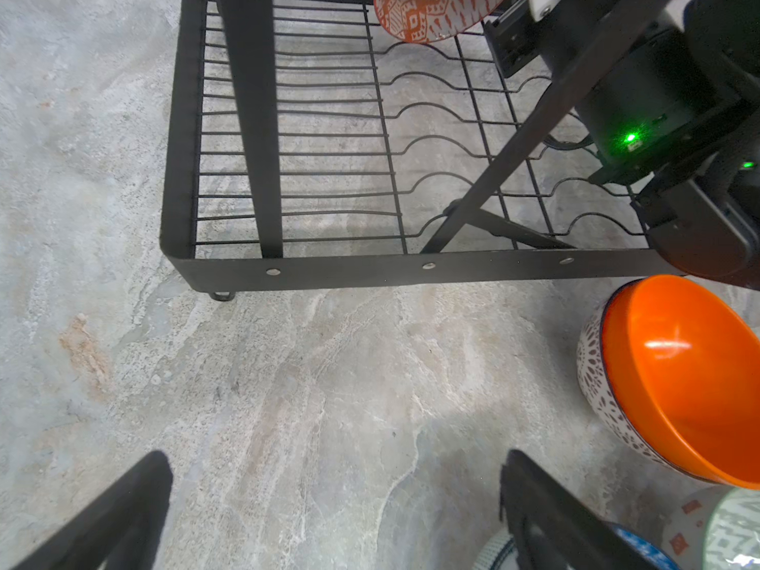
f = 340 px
Question: The dish rack at column 335, row 132: lateral and vertical shift needed to align the TCP?
Answer: Right 0.3 cm, up 5.6 cm

Question: Relative to my gripper, is the orange bowl at column 697, row 384 on the left or the right?
Answer: Right

Question: how far forward must the claw go to be level with the dish rack at column 335, row 132
Answer: 26.3 cm

